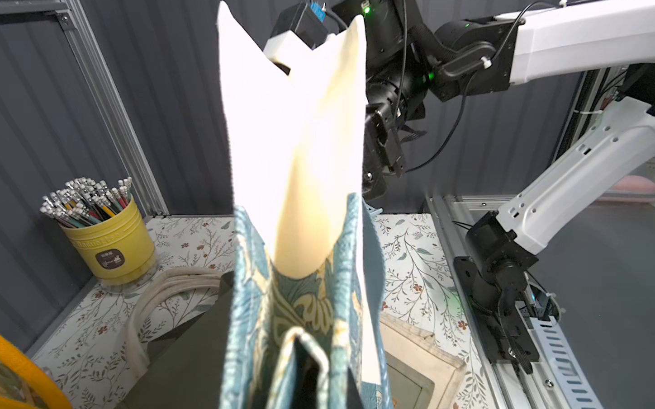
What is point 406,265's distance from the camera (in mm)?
595

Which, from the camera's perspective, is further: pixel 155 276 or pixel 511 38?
pixel 155 276

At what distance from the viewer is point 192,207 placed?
83.8 centimetres

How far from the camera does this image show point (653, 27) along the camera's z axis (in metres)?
0.271

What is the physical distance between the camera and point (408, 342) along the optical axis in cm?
43.0

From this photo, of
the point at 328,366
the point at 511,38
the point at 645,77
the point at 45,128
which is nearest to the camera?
the point at 328,366

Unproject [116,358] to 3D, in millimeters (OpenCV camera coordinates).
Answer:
(-331, 227, 475)

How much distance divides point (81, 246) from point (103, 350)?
162mm

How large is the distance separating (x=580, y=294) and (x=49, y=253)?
0.940 metres

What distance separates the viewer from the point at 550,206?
0.391 metres

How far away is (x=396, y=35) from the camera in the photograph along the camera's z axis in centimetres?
27.7

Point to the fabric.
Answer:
[296, 152]

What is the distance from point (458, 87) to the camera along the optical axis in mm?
295

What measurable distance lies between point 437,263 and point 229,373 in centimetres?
58.3

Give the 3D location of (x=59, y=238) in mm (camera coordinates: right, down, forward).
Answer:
(-505, 60, 573)

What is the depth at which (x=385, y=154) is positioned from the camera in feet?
0.819

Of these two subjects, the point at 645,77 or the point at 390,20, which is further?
the point at 645,77
